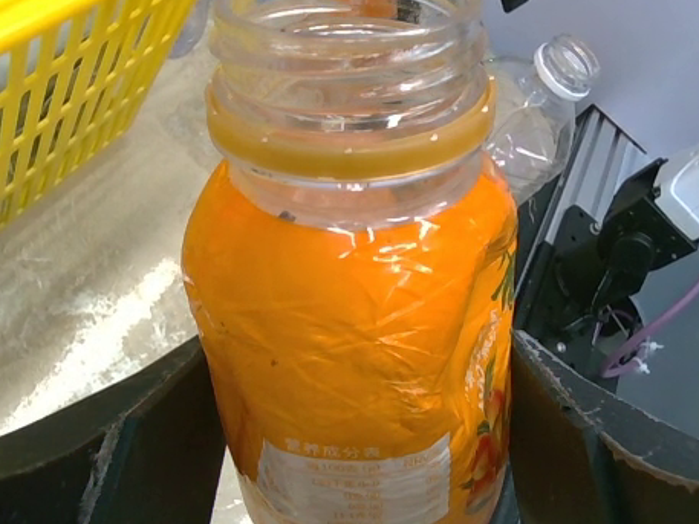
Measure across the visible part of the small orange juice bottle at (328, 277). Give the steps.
Physical size ≈ 5.3 cm
Edges: (183, 272), (513, 284)
Apparent size = √((513 − 183)² + (284 − 272)²) = 330 px
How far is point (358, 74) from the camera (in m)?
0.07
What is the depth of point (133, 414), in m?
0.09
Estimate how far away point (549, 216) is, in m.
0.65
